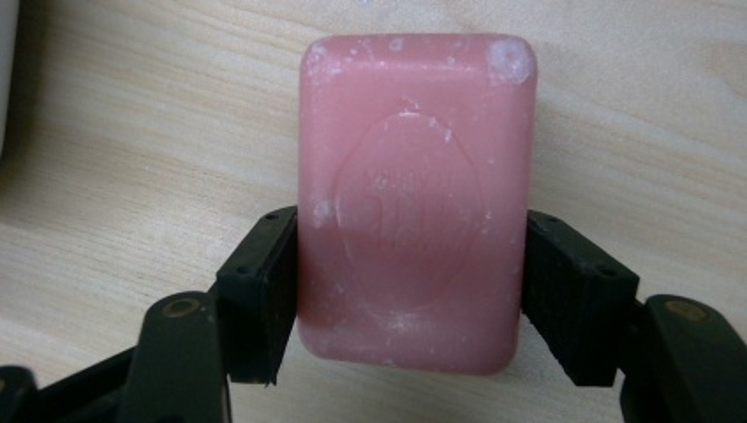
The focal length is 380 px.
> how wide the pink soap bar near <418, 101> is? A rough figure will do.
about 4 cm
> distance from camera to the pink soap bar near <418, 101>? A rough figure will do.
about 7 cm
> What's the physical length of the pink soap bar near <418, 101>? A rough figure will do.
about 6 cm
